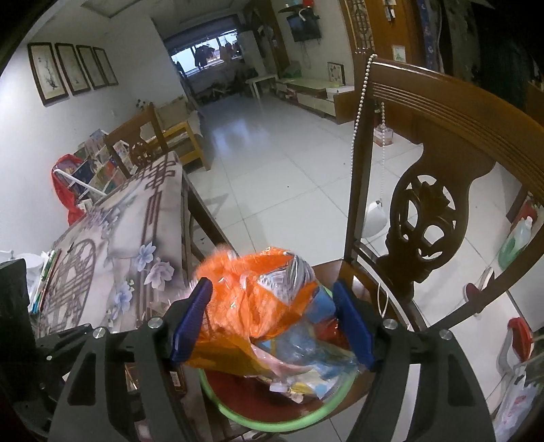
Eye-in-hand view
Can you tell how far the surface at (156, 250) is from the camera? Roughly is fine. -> 0.3 m
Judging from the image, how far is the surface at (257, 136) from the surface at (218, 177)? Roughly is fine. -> 0.8 m
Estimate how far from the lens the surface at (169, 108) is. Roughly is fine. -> 2.7 m
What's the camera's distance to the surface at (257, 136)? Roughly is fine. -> 2.4 m
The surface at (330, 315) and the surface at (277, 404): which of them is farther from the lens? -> The surface at (277, 404)
